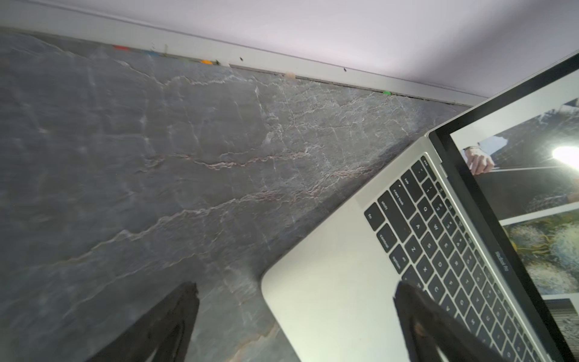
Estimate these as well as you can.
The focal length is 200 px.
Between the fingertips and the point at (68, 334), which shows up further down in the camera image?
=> the point at (68, 334)
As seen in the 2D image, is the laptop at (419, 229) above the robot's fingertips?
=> yes
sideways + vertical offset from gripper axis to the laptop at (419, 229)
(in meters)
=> 0.117 m right, 0.036 m down
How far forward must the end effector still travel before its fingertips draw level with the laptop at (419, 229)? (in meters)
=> approx. 0.085 m
